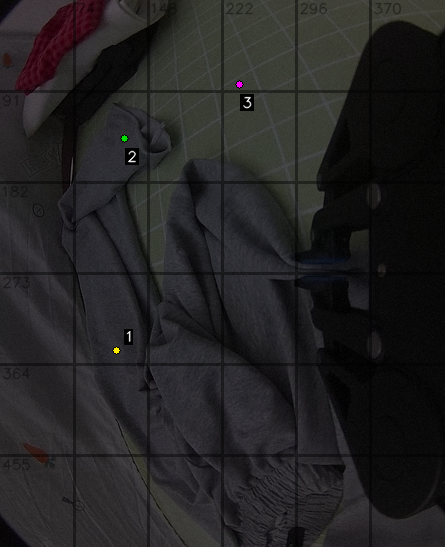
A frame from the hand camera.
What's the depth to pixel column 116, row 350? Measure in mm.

304 mm

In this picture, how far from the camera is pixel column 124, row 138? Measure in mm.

294 mm

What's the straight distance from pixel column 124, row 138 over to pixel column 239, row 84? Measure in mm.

187 mm

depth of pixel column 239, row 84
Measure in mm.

194 mm

